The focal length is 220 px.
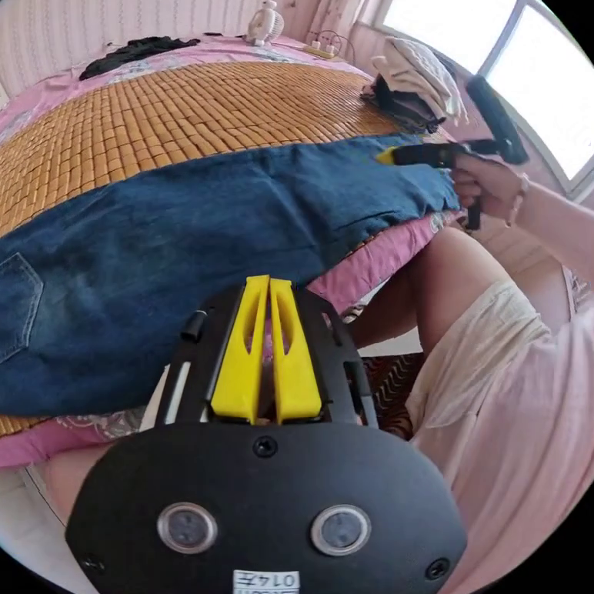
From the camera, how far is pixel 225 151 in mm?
299

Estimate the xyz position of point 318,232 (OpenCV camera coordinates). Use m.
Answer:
(0.029, -0.084, 0.277)

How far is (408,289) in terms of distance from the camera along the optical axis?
476 millimetres

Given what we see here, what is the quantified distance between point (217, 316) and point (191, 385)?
0.03 metres

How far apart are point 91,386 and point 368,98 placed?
1035 millimetres

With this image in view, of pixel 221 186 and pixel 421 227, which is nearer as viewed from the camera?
pixel 221 186

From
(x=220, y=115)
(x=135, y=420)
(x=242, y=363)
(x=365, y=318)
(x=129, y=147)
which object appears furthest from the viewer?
(x=365, y=318)

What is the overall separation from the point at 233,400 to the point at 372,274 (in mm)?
307

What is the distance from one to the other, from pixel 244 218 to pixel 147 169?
0.618ft

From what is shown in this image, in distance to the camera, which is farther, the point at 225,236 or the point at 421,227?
the point at 421,227

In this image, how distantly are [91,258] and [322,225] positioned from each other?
0.949ft

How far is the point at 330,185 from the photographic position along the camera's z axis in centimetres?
31.3

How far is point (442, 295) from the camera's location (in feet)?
1.11

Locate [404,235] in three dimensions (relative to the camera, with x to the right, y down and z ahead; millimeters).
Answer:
(203, -109, 370)

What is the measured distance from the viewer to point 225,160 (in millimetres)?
263

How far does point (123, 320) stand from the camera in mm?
168

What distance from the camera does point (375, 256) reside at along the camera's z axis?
325mm

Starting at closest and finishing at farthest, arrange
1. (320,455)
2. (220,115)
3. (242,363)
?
(320,455) < (242,363) < (220,115)

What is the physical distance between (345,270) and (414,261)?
0.834 feet

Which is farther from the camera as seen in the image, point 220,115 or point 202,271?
point 220,115

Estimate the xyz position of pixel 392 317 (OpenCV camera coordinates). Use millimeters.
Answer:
(254, 56, 548)

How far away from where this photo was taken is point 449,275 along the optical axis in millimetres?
342

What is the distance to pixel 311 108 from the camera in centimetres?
45.3
